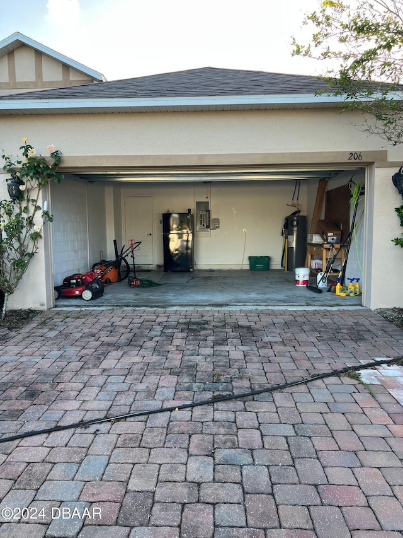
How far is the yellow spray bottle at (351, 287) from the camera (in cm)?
631.6
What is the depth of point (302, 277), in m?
7.215
